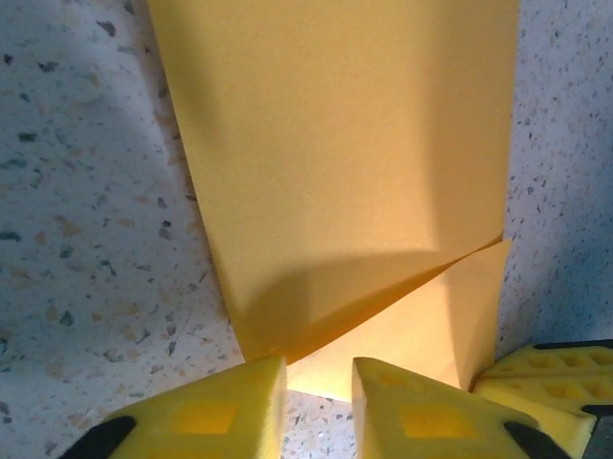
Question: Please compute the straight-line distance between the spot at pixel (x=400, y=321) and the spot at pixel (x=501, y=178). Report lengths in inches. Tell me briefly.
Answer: From the spot at pixel (x=400, y=321) to the spot at pixel (x=501, y=178) it is 2.4 inches.

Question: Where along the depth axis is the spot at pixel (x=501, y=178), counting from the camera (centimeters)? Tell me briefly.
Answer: The spot at pixel (x=501, y=178) lies at roughly 13.8 centimeters from the camera.

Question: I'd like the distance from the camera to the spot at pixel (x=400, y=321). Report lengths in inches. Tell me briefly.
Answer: In camera coordinates, the spot at pixel (x=400, y=321) has a depth of 4.9 inches.

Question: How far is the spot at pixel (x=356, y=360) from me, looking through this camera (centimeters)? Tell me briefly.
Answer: The spot at pixel (x=356, y=360) lies at roughly 8.6 centimeters from the camera.

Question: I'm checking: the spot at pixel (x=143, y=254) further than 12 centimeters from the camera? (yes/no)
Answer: no

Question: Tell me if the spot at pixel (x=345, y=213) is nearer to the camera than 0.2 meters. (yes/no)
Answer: yes

